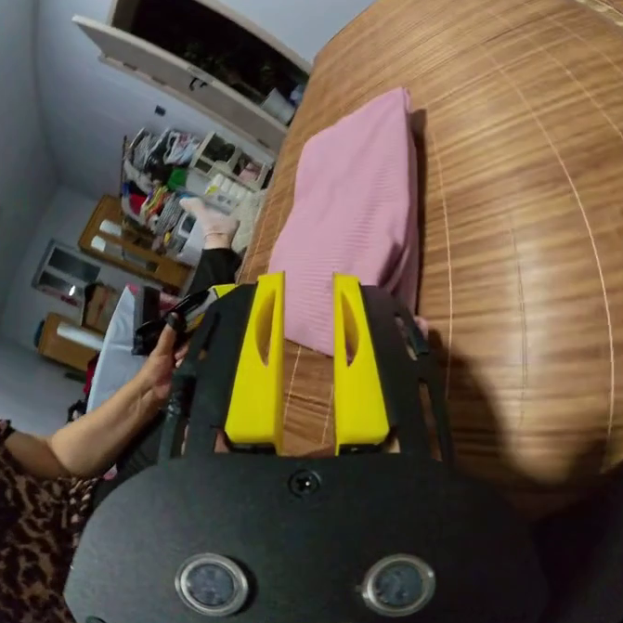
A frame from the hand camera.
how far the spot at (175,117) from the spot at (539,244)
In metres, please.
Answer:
Approximately 3.168 m.
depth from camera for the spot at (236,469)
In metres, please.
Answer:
The depth is 0.051 m.
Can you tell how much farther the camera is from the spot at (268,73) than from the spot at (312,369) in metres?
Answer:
Something like 2.225 m.
